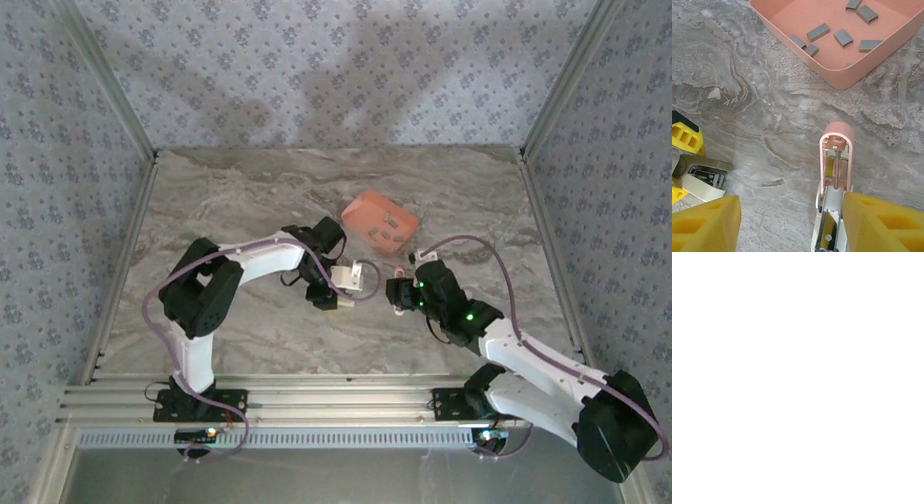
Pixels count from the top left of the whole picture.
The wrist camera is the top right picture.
Q1. What's the approach distance from the fingertips to the stapler near column 836, row 157? Tell me briefly.
A1. Close to 5 cm.

Q2. What's the approach distance from the fingertips to the salmon tray near column 841, row 73? Tell me briefly.
A2. Close to 12 cm.

Q3. What's the approach distance from the fingertips to the staples near column 841, row 37? Tell me briefly.
A3. Close to 19 cm.

Q4. Determine whether the gripper is lined up with the salmon tray near column 841, row 73 to a tolerance of 4 cm.
A4. no

